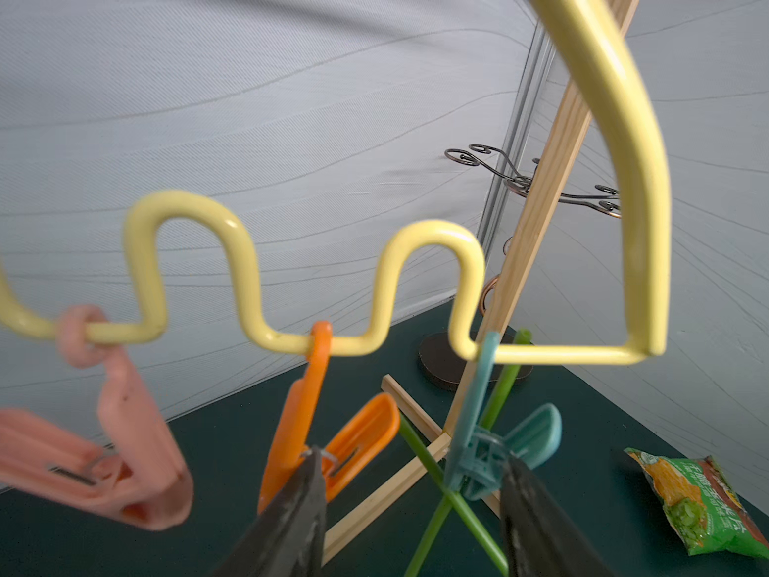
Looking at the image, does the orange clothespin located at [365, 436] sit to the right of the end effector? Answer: no
